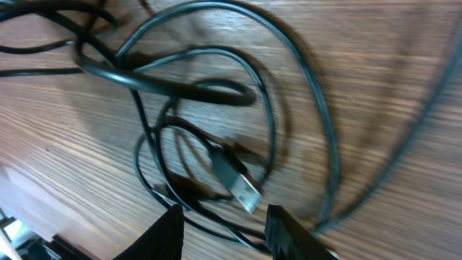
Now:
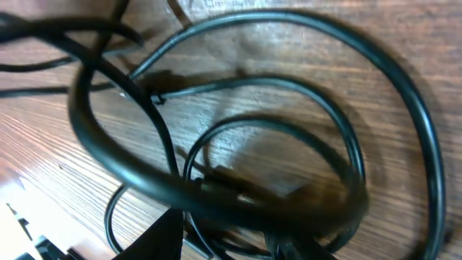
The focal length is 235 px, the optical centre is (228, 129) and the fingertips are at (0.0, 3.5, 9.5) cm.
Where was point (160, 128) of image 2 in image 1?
[136, 97]
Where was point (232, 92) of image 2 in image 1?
[189, 68]
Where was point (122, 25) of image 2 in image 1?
[104, 11]
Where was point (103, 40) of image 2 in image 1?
[90, 20]
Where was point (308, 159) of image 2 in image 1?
[244, 116]
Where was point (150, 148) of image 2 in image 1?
[129, 121]
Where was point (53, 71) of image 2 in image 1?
[42, 58]
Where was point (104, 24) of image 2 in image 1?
[90, 7]
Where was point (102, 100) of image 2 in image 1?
[87, 81]
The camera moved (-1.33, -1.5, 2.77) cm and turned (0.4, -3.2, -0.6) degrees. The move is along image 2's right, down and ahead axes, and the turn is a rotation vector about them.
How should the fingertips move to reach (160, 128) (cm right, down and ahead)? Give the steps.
In image 1: (136, 97)
Lens distortion: small
Corrected for the turn = (136, 97) rotated by (-0.4, 3.2, 0.6) degrees = (151, 98)
Shift in y = 98 - 128 = -30 px
Pixels from centre = 98 - 129 = -31 px
Depth = (focal length × move down - pixels from centre × move ahead) / shift = (235 × (-1.5) - (-31) × 2.77) / (-30) = (-352.5 - (-85.87)) / (-30) = -266.63 / (-30) = 8.9 cm
Right of the camera = (x - centre x) × depth / focal length = (160 - 228) × 8.9 / 235 = -2.6 cm
Down from the camera = (y - centre y) × depth / focal length = (128 - 129) × 8.9 / 235 = 0.0 cm
From the fingertips = (right, down, depth) - fingertips = (-2.6, 0.0, 8.9) - (0.0, 3.5, 9.5) = (-2.6, -3.5, -0.6) cm
If I closed now, would that point be between the fingertips? no
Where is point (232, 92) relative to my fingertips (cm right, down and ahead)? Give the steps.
In image 1: (189, 68)
Lens distortion: small
Corrected for the turn = (189, 68) rotated by (-0.4, 3.2, 0.6) degrees = (203, 70)
Shift in x = 203 - 232 = -29 px
Pixels from centre = 203 - 228 = -25 px
Depth = (focal length × move right - pixels from centre × move ahead) / shift = (235 × (-1.33) - (-25) × 2.77) / (-29) = (-312.55 - (-69.25)) / (-29) = -243.3 / (-29) = 8.4 cm
Right of the camera = (x - centre x) × depth / focal length = (232 - 228) × 8.4 / 235 = 0.1 cm
Down from the camera = (y - centre y) × depth / focal length = (92 - 129) × 8.4 / 235 = -1.3 cm
From the fingertips = (right, down, depth) - fingertips = (0.1, -1.3, 8.4) - (0.0, 3.5, 9.5) = (0.1, -4.8, -1.1) cm
If I closed now, would that point be between the fingertips? no
